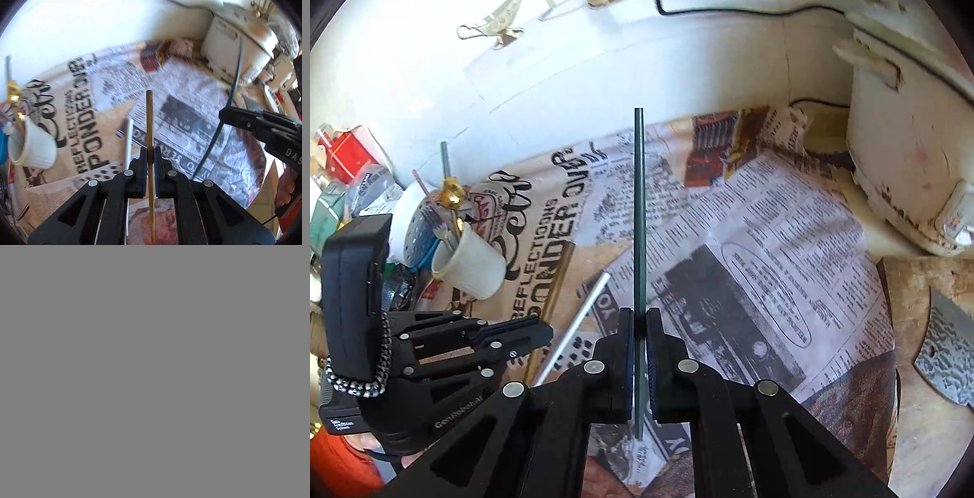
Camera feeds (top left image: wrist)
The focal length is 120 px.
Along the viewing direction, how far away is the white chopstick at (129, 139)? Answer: about 0.216 meters
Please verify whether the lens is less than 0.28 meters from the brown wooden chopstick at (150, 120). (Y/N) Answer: Y
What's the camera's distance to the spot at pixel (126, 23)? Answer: about 0.222 meters
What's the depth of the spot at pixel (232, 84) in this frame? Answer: about 0.338 meters
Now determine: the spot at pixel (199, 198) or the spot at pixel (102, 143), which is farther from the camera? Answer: the spot at pixel (102, 143)
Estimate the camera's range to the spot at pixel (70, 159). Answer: about 0.181 meters
